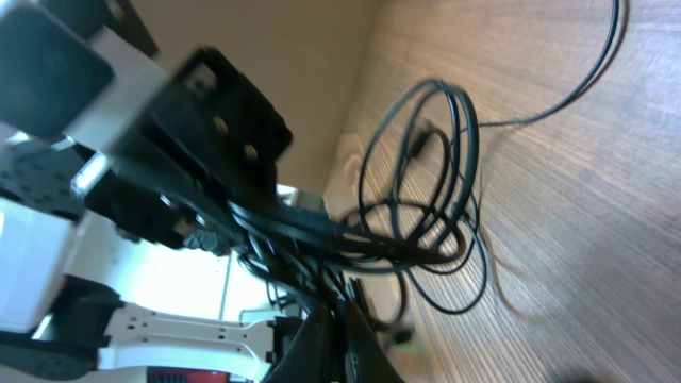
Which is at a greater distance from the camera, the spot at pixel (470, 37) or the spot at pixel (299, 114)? The spot at pixel (299, 114).
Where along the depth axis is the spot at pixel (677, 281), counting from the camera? 18.6 cm.
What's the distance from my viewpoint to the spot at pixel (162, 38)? 76.0 cm.
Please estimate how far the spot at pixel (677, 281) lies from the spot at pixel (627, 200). 5.2 cm.
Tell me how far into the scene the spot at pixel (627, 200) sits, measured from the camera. 21.5 cm.
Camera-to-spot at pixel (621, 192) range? 21.9 cm.
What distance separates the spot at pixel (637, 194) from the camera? 21.0 cm.
